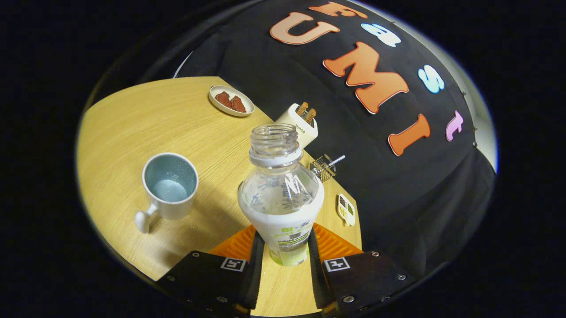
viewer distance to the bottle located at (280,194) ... 3.1in
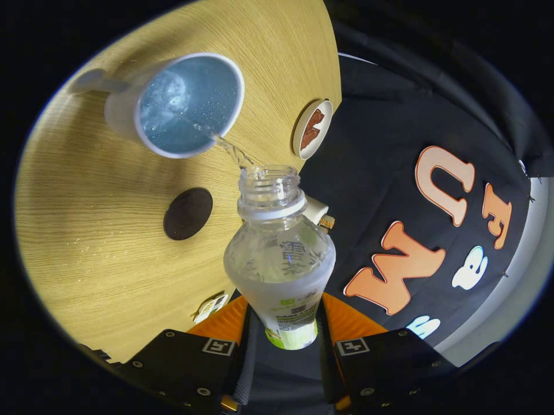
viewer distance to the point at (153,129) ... 5.4in
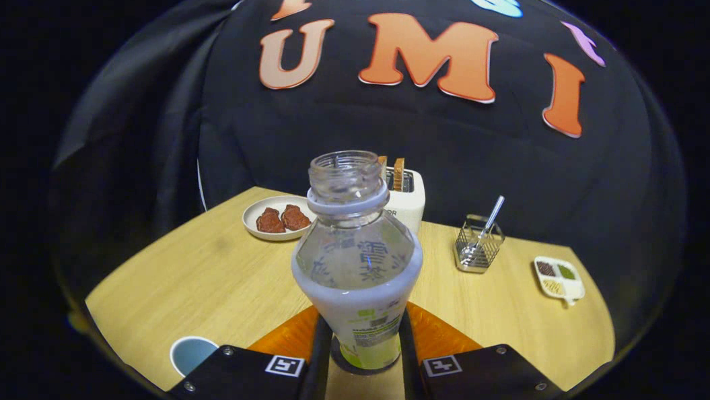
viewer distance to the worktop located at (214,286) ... 11.4in
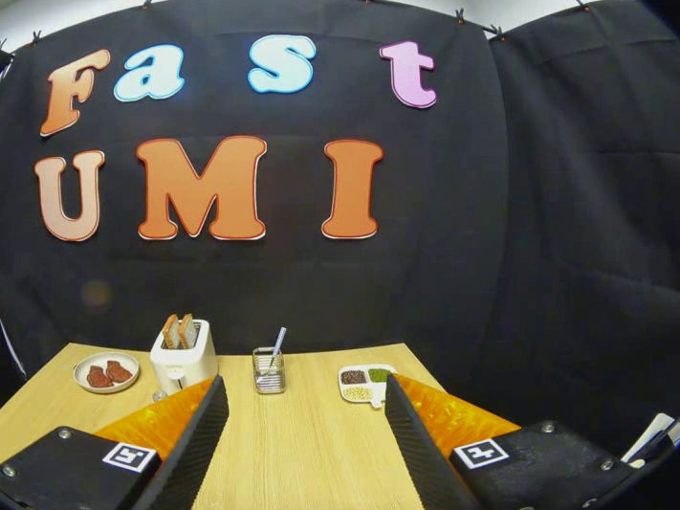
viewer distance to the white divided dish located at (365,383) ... 26.7in
